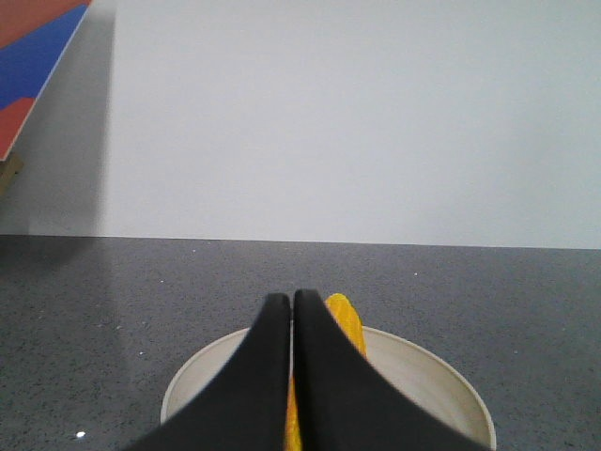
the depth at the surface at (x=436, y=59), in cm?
62.2 cm.
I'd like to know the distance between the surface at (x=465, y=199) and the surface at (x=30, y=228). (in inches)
24.8 in.
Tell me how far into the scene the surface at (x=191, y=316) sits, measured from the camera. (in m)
0.443 m.
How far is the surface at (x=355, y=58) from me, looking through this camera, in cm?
61.9 cm.
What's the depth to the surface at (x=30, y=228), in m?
0.670 m.
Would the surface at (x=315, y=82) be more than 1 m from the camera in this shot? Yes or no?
No.
